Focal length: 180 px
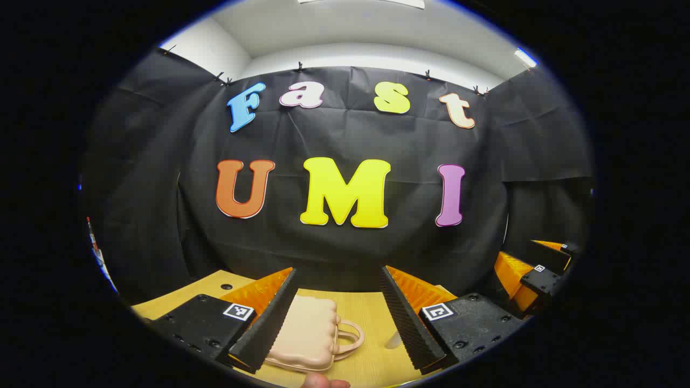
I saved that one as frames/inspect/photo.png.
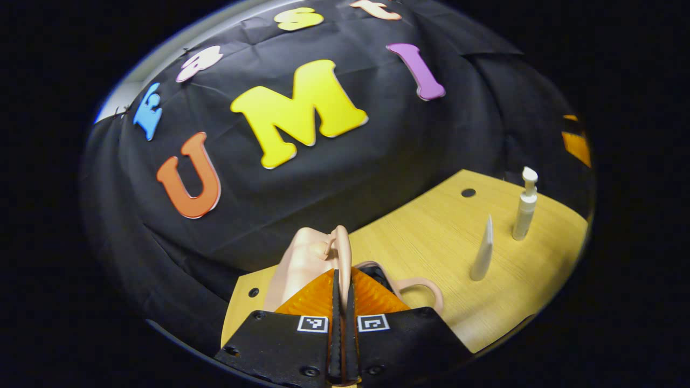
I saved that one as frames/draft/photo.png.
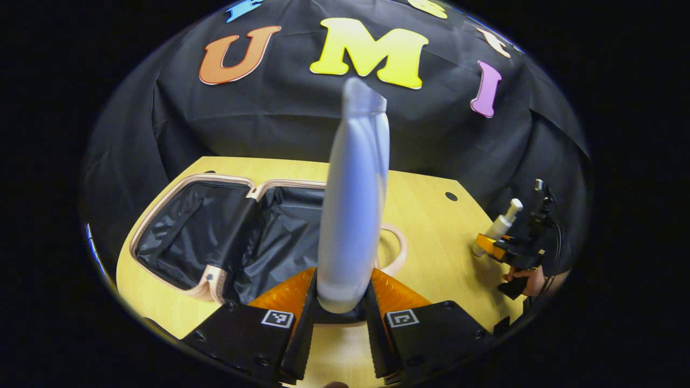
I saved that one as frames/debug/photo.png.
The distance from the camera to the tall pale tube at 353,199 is 8.0 cm.
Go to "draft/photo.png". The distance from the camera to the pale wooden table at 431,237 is 35.4 cm.
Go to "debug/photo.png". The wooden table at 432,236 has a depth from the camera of 35.9 cm.
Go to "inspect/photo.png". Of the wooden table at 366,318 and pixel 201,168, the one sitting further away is pixel 201,168.
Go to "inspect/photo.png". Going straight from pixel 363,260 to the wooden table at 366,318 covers 25.5 cm.
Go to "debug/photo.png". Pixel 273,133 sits 48.5 cm from the camera.
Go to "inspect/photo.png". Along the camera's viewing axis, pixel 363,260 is 59.3 cm out.
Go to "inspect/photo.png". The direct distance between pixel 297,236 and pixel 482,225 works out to 77.2 cm.
